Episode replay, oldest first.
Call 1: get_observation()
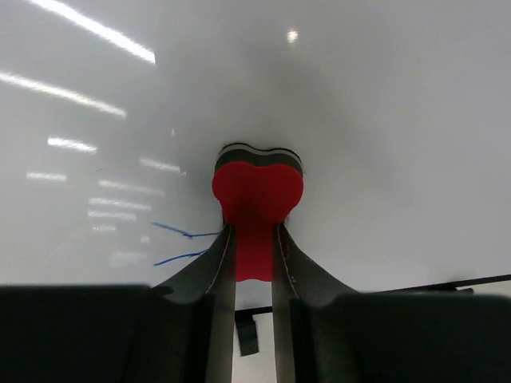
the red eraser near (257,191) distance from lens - 14.6 cm
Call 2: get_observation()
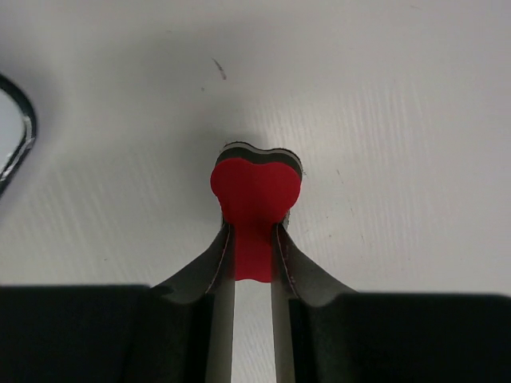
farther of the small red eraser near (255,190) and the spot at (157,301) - the small red eraser near (255,190)
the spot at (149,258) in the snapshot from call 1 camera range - 19.5 cm
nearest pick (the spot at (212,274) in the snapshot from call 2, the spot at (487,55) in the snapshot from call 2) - the spot at (212,274) in the snapshot from call 2
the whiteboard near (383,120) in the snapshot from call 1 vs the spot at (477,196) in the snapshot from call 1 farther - the spot at (477,196) in the snapshot from call 1
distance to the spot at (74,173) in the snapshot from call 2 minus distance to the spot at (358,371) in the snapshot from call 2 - 15.6 cm
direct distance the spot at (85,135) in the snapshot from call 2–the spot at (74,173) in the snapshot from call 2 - 2.4 cm
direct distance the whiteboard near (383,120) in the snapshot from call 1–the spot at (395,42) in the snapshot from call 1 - 3.4 cm
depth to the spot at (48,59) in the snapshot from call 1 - 13.0 cm
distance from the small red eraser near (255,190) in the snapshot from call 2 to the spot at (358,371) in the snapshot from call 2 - 11.9 cm
